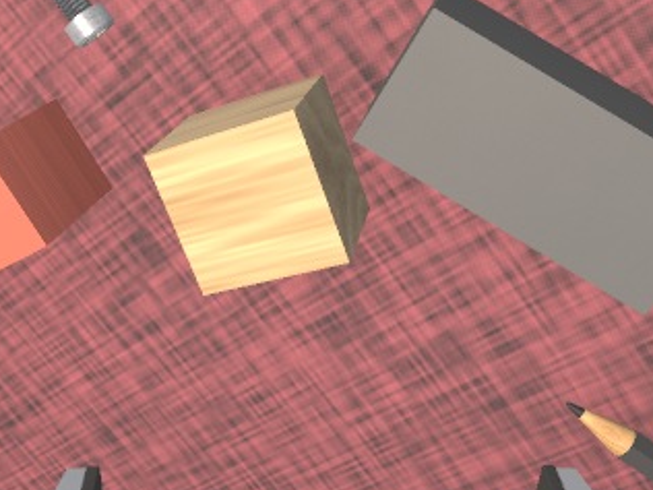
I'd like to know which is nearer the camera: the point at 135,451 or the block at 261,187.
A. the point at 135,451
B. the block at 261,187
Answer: B
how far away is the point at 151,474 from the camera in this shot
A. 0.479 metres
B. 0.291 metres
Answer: B
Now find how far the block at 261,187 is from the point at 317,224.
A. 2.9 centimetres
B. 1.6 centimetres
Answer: B
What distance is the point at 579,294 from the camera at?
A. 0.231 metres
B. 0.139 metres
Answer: A
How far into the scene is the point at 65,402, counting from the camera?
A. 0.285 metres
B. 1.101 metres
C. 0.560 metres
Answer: A
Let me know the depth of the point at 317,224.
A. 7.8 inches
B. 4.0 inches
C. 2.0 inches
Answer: A
